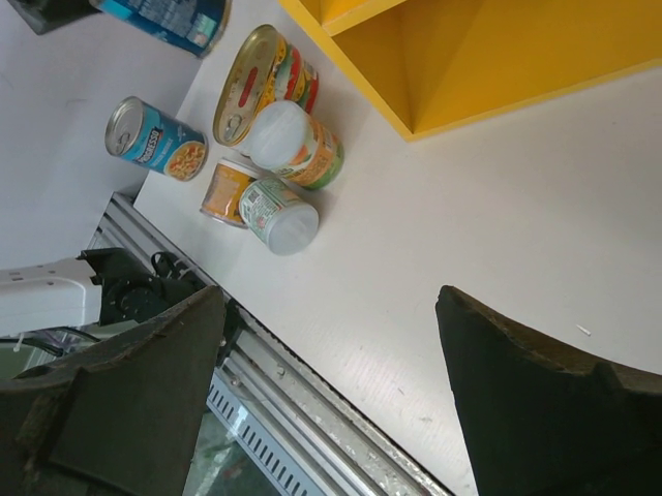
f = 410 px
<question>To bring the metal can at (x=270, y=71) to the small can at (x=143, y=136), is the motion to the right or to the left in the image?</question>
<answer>left</answer>
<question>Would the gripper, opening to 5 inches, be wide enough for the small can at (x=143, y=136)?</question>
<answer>yes</answer>
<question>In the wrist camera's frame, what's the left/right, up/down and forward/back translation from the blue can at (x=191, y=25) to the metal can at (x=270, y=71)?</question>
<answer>3.0 inches right, 1.4 inches down, 1.3 inches forward</answer>
